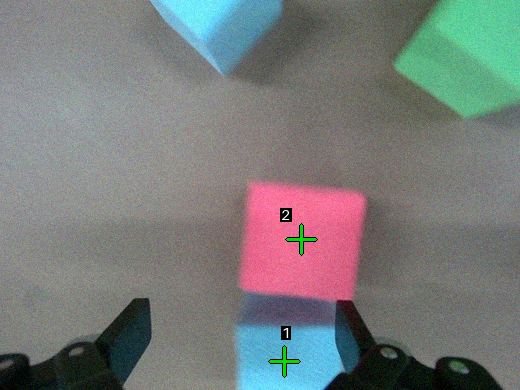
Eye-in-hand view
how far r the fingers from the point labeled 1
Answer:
about 0.039 metres
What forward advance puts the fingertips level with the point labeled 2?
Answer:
about 0.010 metres
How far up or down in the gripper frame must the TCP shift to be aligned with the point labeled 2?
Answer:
0.040 metres up
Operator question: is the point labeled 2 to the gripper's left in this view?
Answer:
no
